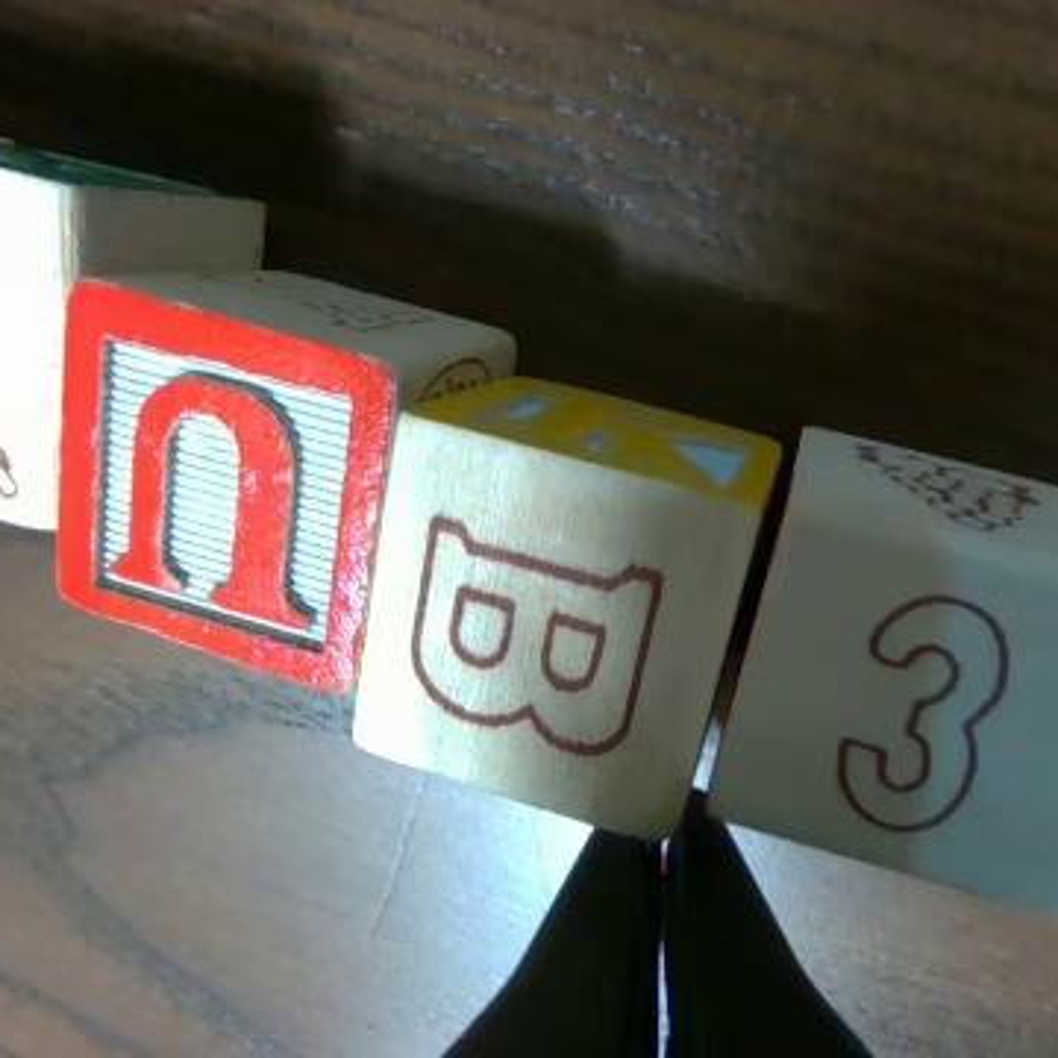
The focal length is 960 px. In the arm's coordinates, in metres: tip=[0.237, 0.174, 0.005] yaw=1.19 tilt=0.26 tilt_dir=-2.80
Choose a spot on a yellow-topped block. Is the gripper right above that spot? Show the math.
Yellow-topped block: pixel (686, 459)
Where the gripper would land: (666, 787)
Offset right in the image ≈ 0.004 m
Offset up in the image ≈ 0.043 m
Image right, in the arm's axes = (cos(yaw), sin(yaw)) = (cos(1.19), sin(1.19)) = (0.372, 0.928)
Image up, in the arm's axes = (-sin(yaw), cos(yaw)) = (-0.928, 0.372)
Move = offset right * image right + offset up * image up = 0.004 * (0.372, 0.928) + 0.043 * (-0.928, 0.372) = (-0.038, 0.020) m
Goal = tip + move = (0.237, 0.174) + (-0.038, 0.020) = (0.199, 0.194) m
Length of the move = sqrt((-0.038)^2 + 0.020^2) = 0.043 m
Lined up (within 0.02 m)? 0.043 >= 0.02, so no
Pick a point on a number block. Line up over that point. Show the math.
Number block: pixel (980, 618)
Where the gripper would land: (666, 787)
Offset right in the image ≈ 0.027 m
Offset up in the image ≈ 0.034 m
Image right, in the arm's axes = (cos(yaw), sin(yaw)) = (cos(1.19), sin(1.19)) = (0.372, 0.928)
Image up, in the arm's axes = (-sin(yaw), cos(yaw)) = (-0.928, 0.372)
Move = offset right * image right + offset up * image up = 0.027 * (0.372, 0.928) + 0.034 * (-0.928, 0.372) = (-0.022, 0.038) m
Goal = tip + move = (0.237, 0.174) + (-0.022, 0.038) = (0.215, 0.212) m
Length of the move = sqrt((-0.022)^2 + 0.038^2) = 0.044 m
Lined up before moving (within 0.02 m)? 0.044 >= 0.02, so no
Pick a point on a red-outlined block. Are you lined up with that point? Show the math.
Red-outlined block: pixel (227, 415)
Where the gripper would land: (666, 787)
Offset right in the image ≈ -0.032 m
Offset up in the image ≈ 0.047 m
Image right, in the arm's axes = (cos(yaw), sin(yaw)) = (cos(1.19), sin(1.19)) = (0.372, 0.928)
Image up, in the arm's axes = (-sin(yaw), cos(yaw)) = (-0.928, 0.372)
Move = offset right * image right + offset up * image up = -0.032 * (0.372, 0.928) + 0.047 * (-0.928, 0.372) = (-0.056, -0.012) m
Goal = tip + move = (0.237, 0.174) + (-0.056, -0.012) = (0.181, 0.162) m
Length of the move = sqrt((-0.056)^2 + (-0.012)^2) = 0.057 m
Lined up (within 0.02 m)? 0.057 >= 0.02, so no
